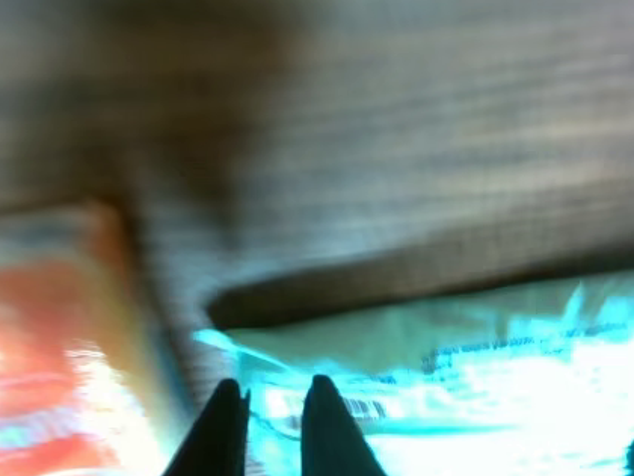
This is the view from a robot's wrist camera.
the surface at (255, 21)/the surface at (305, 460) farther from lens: surface at (255, 21)
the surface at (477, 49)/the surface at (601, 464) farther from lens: surface at (601, 464)
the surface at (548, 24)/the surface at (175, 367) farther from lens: surface at (175, 367)
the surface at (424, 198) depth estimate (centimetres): 11.2
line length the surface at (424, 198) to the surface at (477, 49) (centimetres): 3.2
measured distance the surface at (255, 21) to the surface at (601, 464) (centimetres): 12.9
